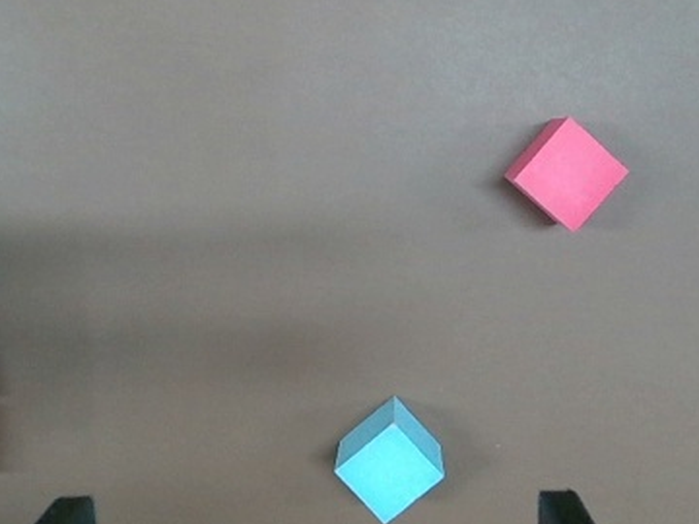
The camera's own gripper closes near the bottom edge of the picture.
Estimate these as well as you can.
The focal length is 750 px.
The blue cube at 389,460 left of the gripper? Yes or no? No.
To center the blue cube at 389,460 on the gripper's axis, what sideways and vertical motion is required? Right 0.029 m, down 0.162 m.
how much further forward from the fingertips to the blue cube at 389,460 0.390 m.
